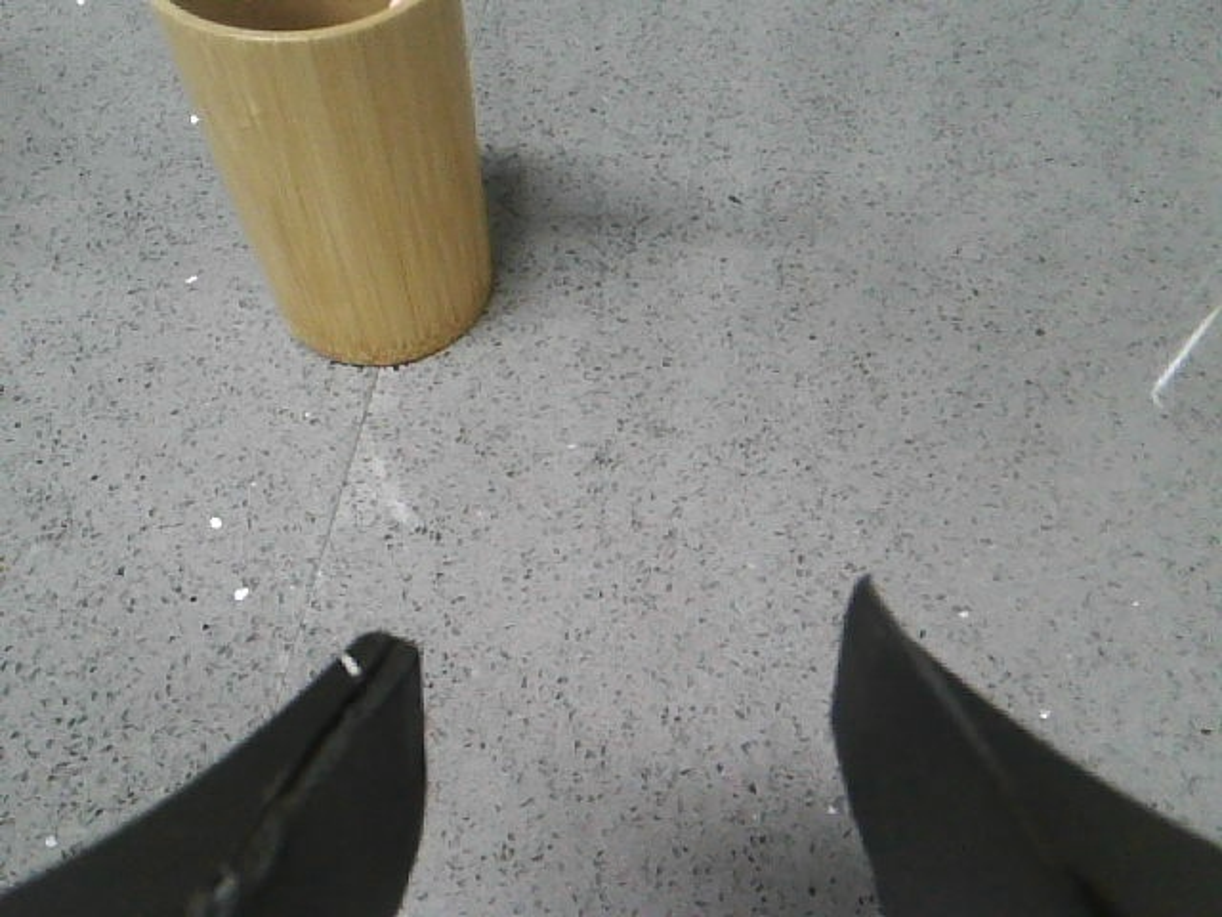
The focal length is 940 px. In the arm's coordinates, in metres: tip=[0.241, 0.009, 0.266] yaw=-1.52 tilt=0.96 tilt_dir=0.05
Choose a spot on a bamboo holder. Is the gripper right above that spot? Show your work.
Bamboo holder: pixel (333, 104)
Where the gripper would land: (636, 901)
Error right in the picture ≈ -0.072 m
Error up in the picture ≈ 0.170 m
Picture right, in the arm's axes = (cos(yaw), sin(yaw)) = (cos(-1.52), sin(-1.52)) = (0.051, -0.999)
Picture up, in the arm's axes = (-sin(yaw), cos(yaw)) = (0.999, 0.051)
Move = error right × picture right + error up × picture up = -0.072 × (0.051, -0.999) + 0.170 × (0.999, 0.051) = (0.166, 0.081) m
Target = tip + move = (0.241, 0.009) + (0.166, 0.081) = (0.407, 0.090) m
Distance to move = √(0.166² + 0.081²) = 0.185 m
Lined up (within 0.02 m)? 0.185 ≥ 0.02, so no
